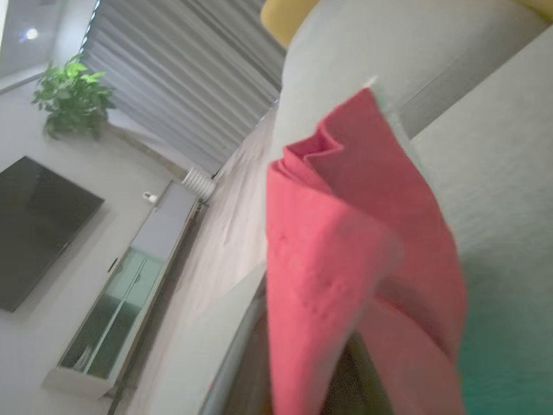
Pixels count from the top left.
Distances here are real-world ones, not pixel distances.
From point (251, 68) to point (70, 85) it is 181cm.
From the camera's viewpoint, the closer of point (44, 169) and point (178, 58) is point (44, 169).
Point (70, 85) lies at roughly 291cm from the camera.
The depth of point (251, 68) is 338cm.
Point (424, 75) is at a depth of 40cm.
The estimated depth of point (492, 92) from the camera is 22cm.
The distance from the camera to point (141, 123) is 391cm.
